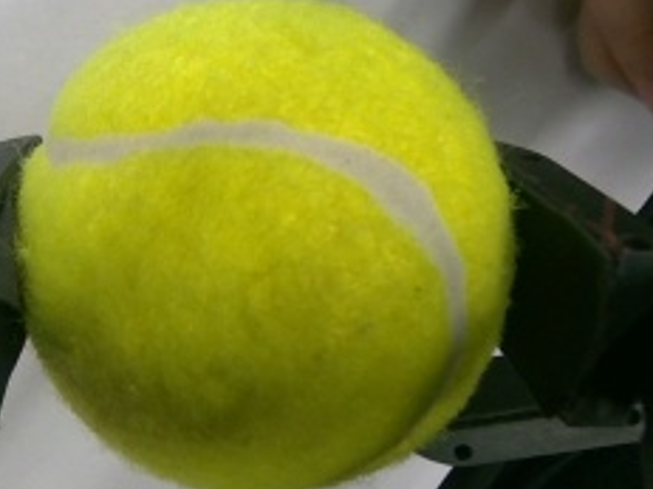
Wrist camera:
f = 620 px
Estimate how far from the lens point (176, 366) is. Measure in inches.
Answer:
2.1 inches.
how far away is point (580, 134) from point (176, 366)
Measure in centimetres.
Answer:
17.9 centimetres.
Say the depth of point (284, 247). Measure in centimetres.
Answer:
5.3 centimetres.
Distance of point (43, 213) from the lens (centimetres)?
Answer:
5.8 centimetres.
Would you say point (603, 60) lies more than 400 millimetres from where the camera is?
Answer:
No.
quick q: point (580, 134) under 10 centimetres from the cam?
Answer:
No.
